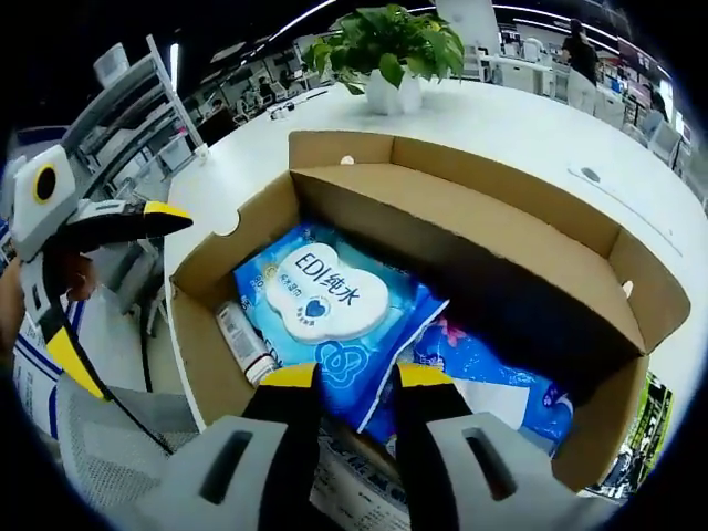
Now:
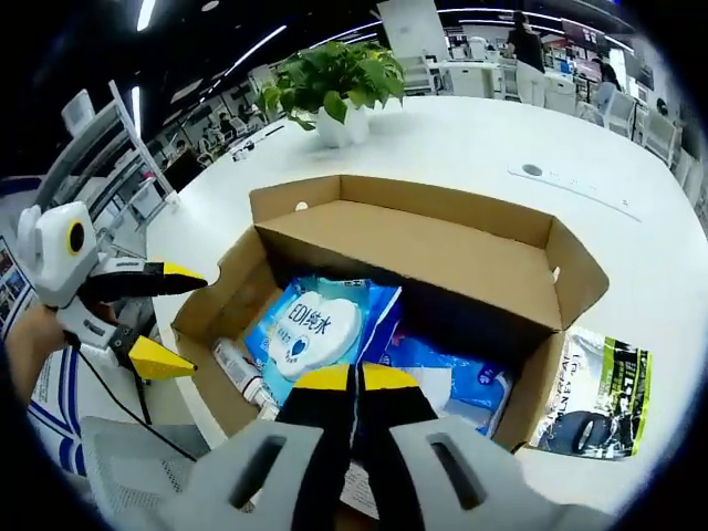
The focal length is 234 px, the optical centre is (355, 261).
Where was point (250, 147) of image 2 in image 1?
[290, 107]
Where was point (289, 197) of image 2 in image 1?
[334, 147]
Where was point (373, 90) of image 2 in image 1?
[431, 61]
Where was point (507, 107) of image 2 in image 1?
[561, 109]
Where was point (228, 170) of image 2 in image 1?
[264, 128]
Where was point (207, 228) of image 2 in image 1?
[234, 181]
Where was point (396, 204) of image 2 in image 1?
[455, 176]
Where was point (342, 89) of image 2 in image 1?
[399, 54]
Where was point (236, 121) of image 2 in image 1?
[276, 85]
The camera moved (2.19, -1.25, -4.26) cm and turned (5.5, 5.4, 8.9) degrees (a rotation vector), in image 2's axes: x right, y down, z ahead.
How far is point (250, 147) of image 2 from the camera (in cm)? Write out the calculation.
Same point in image 1: (290, 107)
Lens distortion: too large to triangulate
Depth: about 98.5 cm
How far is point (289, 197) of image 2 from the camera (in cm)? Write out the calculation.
Same point in image 1: (334, 147)
Lens distortion: too large to triangulate
Depth: about 27.6 cm
